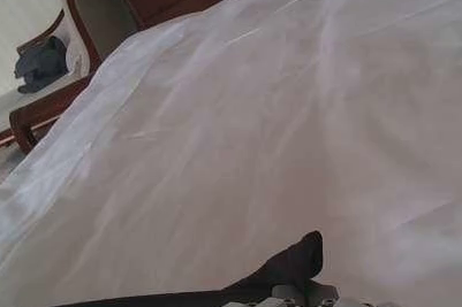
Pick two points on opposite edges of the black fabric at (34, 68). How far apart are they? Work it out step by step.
Physical size ≈ 37.4 cm
Edge pixels: (17, 77), (65, 52)
Size in pixels = √((65 − 17)² + (77 − 52)²) = 54 px
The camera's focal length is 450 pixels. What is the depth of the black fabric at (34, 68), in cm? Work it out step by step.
Distance from the camera = focal length × physical size ÷ size in pixels = 450 × 37.4 ÷ 54 = 311.7 cm
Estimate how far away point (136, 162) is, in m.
0.605
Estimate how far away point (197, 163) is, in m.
0.524
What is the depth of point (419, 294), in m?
0.281
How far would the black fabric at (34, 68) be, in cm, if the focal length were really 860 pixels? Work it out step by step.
Distance from the camera = focal length × physical size ÷ size in pixels = 860 × 37.4 ÷ 54 = 595.6 cm
